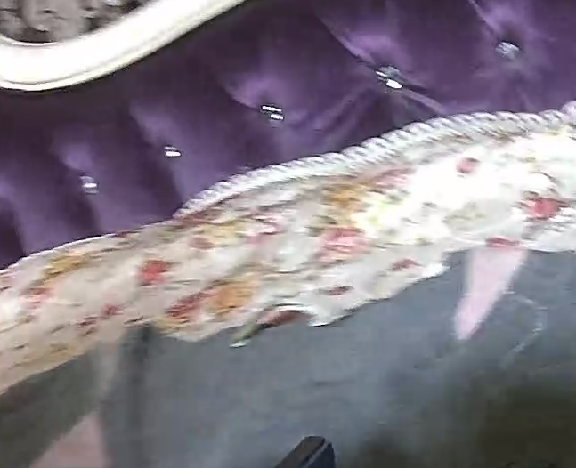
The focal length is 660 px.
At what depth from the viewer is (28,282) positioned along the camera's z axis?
0.487 m

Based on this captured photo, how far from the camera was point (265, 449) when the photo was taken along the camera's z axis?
229 millimetres

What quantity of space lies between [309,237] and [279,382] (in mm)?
125

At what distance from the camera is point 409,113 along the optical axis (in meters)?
0.454

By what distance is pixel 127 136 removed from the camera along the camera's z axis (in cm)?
55.2

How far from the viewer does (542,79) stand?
419mm

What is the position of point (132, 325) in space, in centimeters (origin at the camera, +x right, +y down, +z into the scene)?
(-8.7, 4.8, 35.9)

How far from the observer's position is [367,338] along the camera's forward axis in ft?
0.861

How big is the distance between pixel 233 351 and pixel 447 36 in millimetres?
263

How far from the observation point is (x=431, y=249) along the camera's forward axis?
0.320 m

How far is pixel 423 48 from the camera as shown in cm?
43.9

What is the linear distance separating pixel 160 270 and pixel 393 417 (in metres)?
0.235

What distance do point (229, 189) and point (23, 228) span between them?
0.767 feet

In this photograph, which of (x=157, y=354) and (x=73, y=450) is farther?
(x=157, y=354)

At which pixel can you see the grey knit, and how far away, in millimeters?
(547, 357), 207 millimeters

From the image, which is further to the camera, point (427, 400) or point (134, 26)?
point (134, 26)

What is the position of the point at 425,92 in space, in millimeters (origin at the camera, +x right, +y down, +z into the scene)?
(91, -99, 446)

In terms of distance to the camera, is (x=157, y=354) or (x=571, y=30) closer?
(x=157, y=354)
